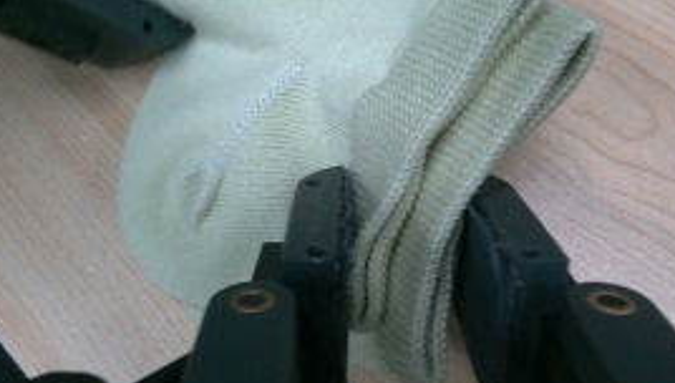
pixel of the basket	Not visible.
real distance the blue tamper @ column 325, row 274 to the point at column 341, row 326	Not found.
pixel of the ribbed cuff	column 452, row 114
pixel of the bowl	Not in frame.
